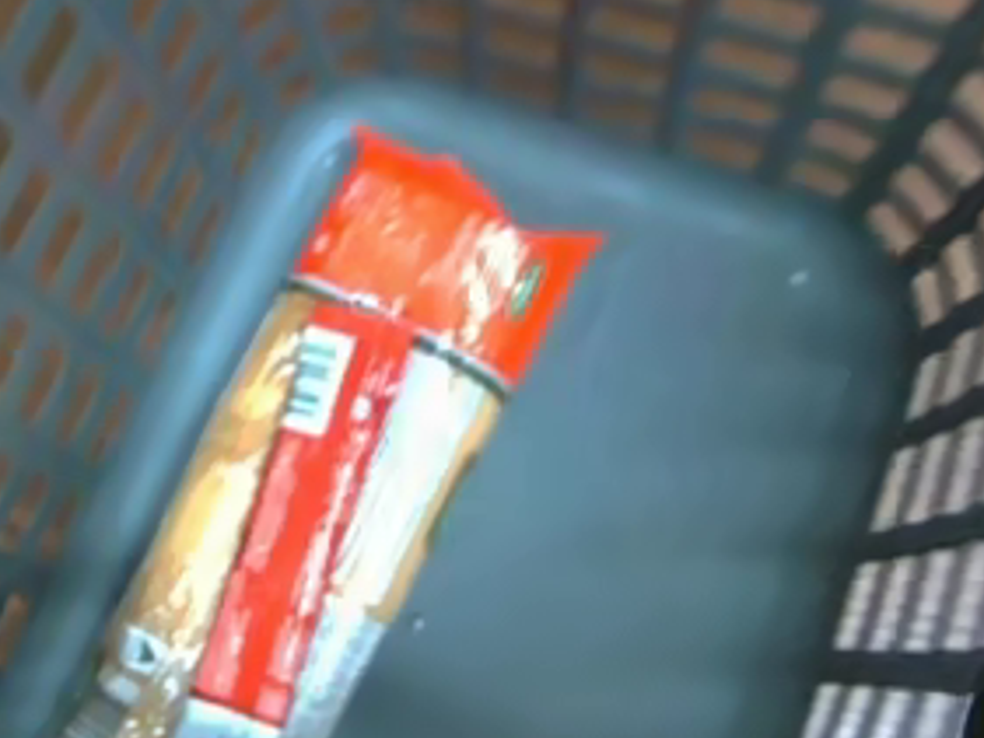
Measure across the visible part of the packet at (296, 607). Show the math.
Actual size ~ 7.5 cm
Edges: (158, 530), (372, 649)
Apparent size = sqrt((372 - 158)**2 + (649 - 530)**2) = 245 px
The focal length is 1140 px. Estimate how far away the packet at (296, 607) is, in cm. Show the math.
Distance from the camera = focal length * actual size / apparent size = 1140 * 7.5 / 245 = 34.9 cm
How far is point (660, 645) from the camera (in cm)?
35.7
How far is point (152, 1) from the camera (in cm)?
32.4
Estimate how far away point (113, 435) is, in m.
0.390
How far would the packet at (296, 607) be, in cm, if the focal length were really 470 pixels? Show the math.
Distance from the camera = focal length * actual size / apparent size = 470 * 7.5 / 245 = 14.4 cm
